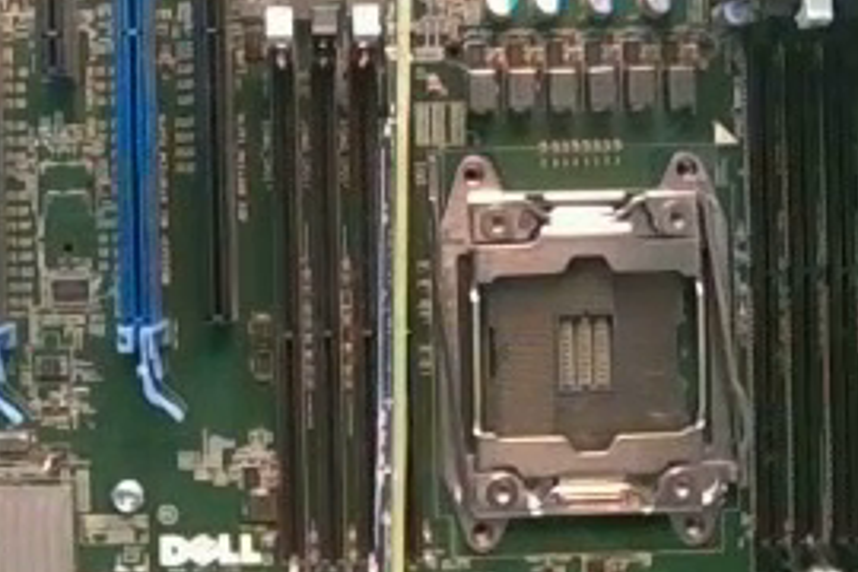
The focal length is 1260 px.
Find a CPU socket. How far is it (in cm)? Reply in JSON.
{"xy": [589, 389], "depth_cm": 32.7}
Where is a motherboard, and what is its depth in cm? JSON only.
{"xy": [265, 236], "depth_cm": 32.9}
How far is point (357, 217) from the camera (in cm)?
32.8
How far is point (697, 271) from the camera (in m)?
0.32
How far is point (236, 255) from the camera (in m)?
0.33
